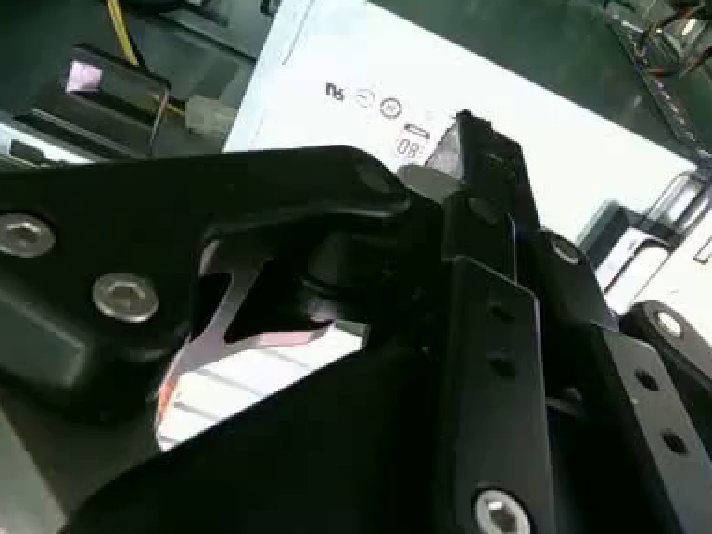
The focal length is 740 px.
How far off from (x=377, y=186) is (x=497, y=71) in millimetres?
105

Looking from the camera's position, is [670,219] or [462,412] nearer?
[462,412]

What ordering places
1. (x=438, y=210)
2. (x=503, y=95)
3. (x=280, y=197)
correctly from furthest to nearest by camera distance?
(x=503, y=95)
(x=438, y=210)
(x=280, y=197)

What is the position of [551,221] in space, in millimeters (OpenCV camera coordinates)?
(63, -15, 232)

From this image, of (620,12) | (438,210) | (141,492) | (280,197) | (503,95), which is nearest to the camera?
(141,492)

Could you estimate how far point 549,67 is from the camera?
8.84 inches

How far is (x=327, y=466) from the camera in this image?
0.246ft

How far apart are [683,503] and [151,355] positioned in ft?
0.185

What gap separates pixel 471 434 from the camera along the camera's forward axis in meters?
0.074

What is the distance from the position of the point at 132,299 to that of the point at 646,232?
0.183 meters

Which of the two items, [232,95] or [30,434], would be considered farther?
[232,95]

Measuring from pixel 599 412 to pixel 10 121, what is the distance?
201mm

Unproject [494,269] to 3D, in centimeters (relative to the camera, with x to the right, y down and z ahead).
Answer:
(2.0, 0.0, 10.7)

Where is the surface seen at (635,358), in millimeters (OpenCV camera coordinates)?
(38, 13, 99)

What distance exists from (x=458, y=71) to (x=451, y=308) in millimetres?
130

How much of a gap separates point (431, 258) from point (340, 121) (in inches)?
4.64

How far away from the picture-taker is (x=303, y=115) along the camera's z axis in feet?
0.725

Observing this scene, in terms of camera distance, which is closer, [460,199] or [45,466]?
[45,466]

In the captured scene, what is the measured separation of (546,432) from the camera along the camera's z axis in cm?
7.9

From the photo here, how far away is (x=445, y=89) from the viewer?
21.1cm

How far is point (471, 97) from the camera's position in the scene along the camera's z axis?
21.1cm

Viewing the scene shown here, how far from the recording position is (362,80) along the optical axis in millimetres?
212

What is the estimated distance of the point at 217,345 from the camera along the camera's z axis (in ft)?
0.343
